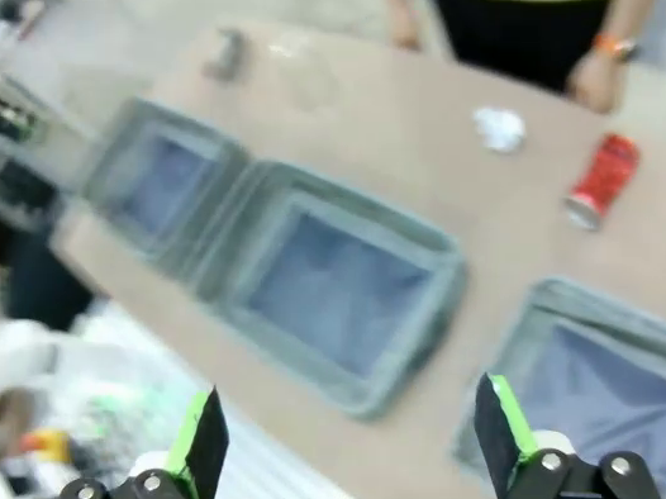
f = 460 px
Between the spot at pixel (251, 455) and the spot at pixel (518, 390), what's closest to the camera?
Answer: The spot at pixel (518, 390)
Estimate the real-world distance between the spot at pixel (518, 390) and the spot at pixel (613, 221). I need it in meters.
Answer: 0.242 meters
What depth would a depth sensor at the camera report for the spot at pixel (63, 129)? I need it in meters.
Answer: 2.466 meters
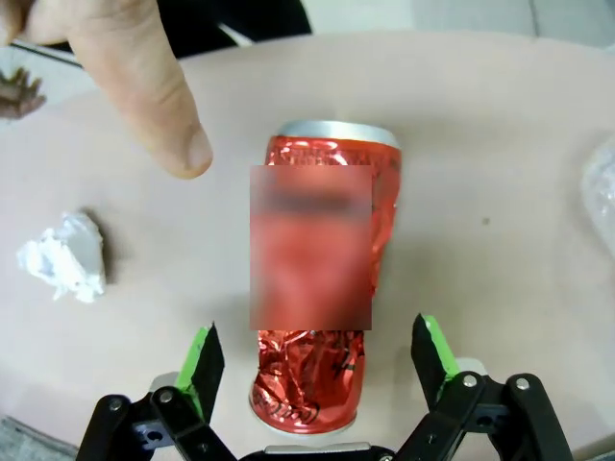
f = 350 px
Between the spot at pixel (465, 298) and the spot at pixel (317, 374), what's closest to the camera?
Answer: The spot at pixel (317, 374)
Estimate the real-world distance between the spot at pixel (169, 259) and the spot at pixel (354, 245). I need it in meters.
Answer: 0.109 meters
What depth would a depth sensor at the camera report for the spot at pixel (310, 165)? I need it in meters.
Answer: 0.118 meters
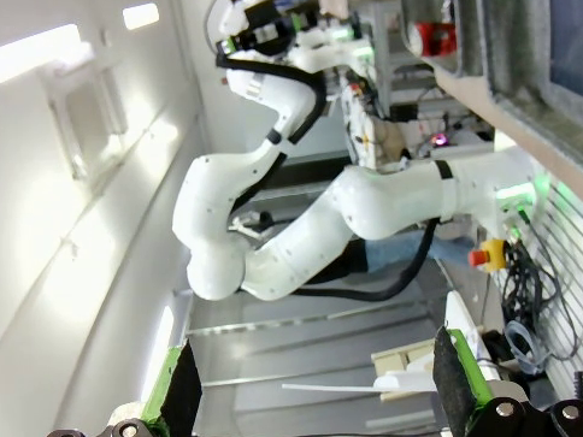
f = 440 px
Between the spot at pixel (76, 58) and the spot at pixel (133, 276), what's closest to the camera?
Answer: The spot at pixel (76, 58)
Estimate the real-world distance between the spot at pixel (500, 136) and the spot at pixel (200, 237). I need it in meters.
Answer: 0.667 meters
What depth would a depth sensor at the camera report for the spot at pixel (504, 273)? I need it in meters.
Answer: 0.963 meters
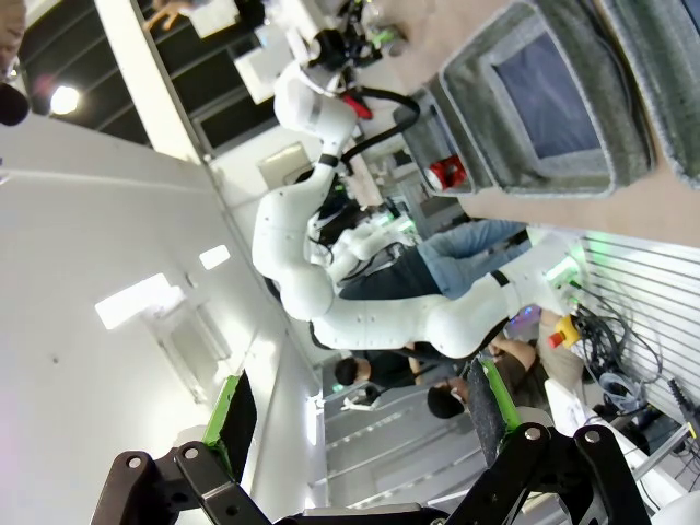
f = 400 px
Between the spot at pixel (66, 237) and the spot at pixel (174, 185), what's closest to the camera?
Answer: The spot at pixel (66, 237)
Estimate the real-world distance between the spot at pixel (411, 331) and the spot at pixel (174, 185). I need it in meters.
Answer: 4.266 meters
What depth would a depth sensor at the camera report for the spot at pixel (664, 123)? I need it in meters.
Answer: 0.223 meters
